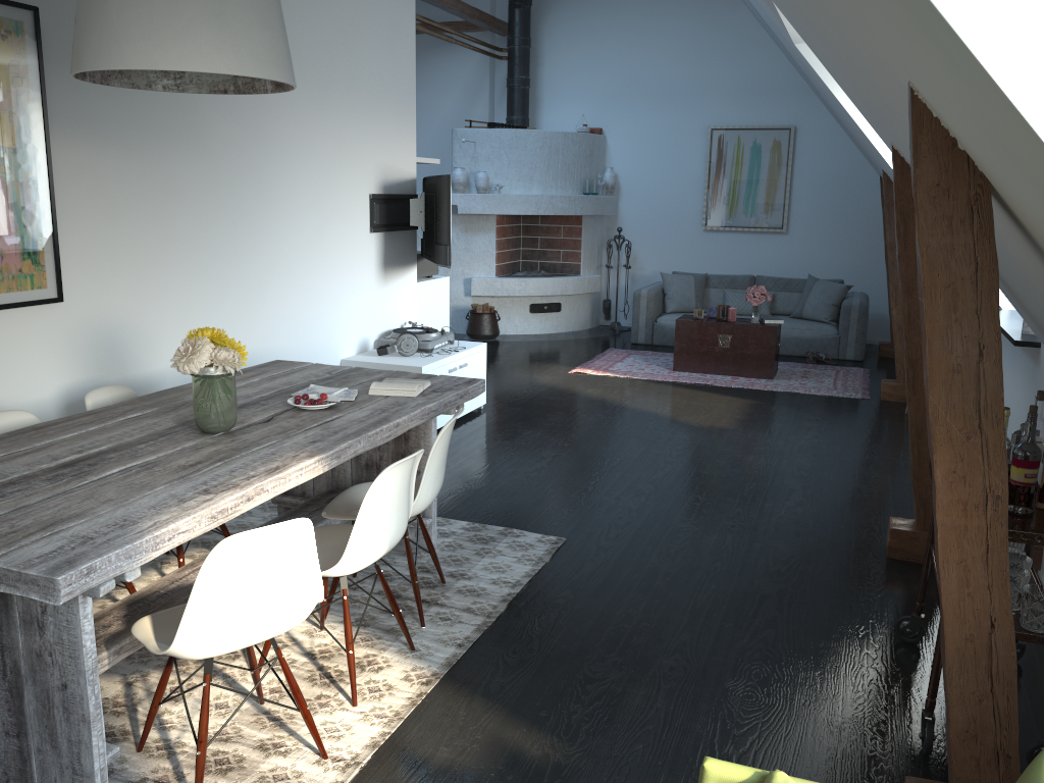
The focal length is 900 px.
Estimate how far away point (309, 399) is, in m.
3.534
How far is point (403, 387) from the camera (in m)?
3.850
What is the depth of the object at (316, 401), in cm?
355.8
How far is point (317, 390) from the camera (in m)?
3.766
